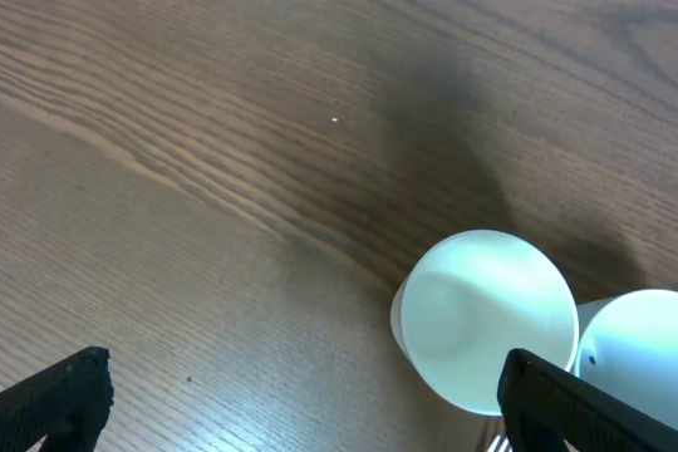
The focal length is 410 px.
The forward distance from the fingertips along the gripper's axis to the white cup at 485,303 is 13 centimetres.
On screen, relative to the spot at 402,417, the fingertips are higher.
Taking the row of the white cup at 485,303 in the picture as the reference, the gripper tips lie below it.
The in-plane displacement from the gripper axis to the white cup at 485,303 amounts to 11 centimetres to the right and 8 centimetres down.
